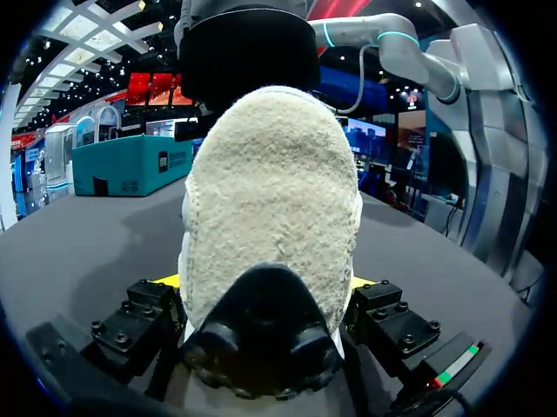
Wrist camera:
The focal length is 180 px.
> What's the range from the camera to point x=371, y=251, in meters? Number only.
0.197
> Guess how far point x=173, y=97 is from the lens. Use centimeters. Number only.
415.0
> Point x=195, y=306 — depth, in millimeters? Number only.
54
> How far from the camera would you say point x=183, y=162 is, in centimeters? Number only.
57.0
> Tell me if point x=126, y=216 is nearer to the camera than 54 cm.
yep
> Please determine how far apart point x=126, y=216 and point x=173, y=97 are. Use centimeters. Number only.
577.7
